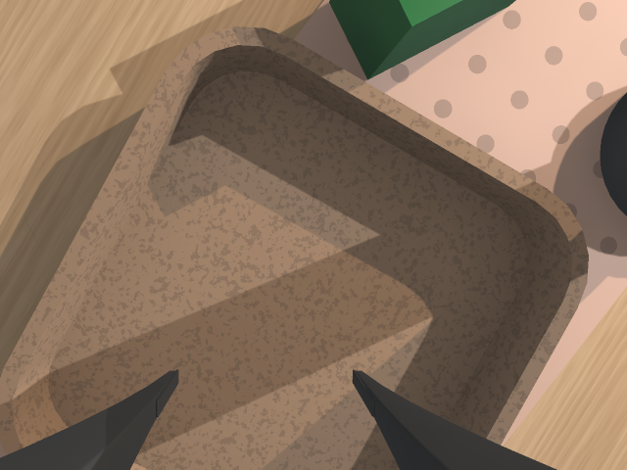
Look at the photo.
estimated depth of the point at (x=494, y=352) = 21.9 centimetres
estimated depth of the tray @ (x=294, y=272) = 20.8 centimetres
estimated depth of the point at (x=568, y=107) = 23.0 centimetres
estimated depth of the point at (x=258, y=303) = 20.6 centimetres
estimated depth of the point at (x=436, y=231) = 21.9 centimetres
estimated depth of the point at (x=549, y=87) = 22.8 centimetres
